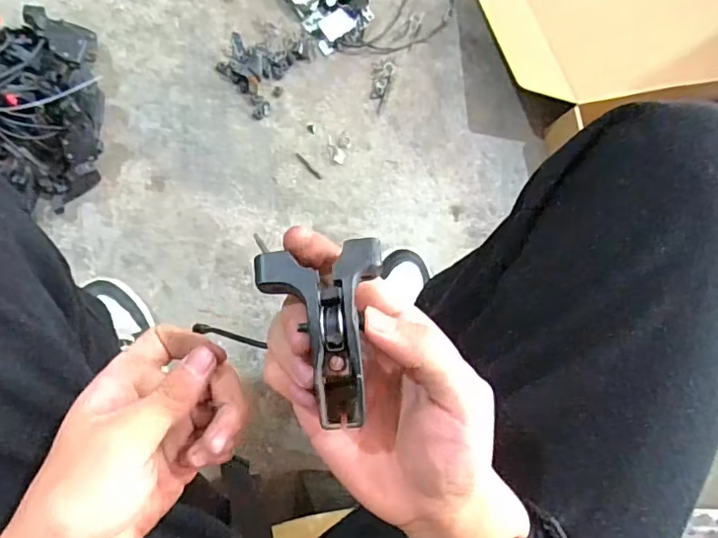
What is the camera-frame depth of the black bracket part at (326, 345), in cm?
22.2
